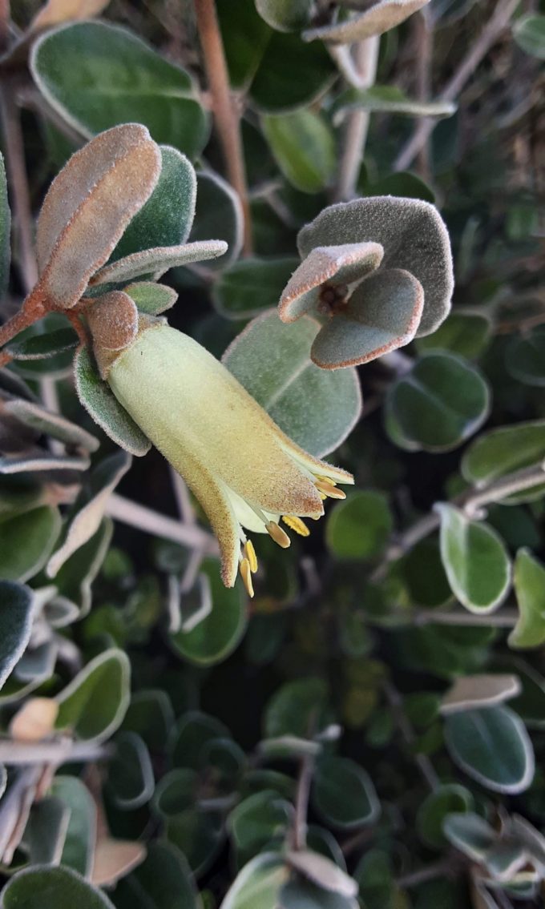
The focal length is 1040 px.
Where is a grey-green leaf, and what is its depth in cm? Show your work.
Pixel: (118, 83)
Opposite edges: (34, 46), (208, 127)
Span in the image = √((208 - 34)² + (127 - 46)²) = 192 px
True span ≈ 2.2 cm
Distance = focal length × true span / span in the image = 1040 × 2.2 / 192 = 11.9 cm
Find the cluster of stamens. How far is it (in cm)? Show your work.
Pixel: (281, 533)
Opposite edges: (240, 573), (334, 482)
Span in the image = √((334 - 240)² + (573 - 482)²) = 131 px
True span ≈ 1.2 cm
Distance = focal length × true span / span in the image = 1040 × 1.2 / 131 = 9.5 cm
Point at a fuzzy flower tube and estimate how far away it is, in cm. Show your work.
Pixel: (217, 442)
Opposite edges: (133, 341), (302, 534)
Span in the image = √((302 - 133)² + (534 - 341)²) = 257 px
True span ≈ 2.3 cm
Distance = focal length × true span / span in the image = 1040 × 2.3 / 257 = 9.3 cm
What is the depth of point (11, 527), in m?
0.124
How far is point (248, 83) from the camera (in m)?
0.130
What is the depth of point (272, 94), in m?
0.129
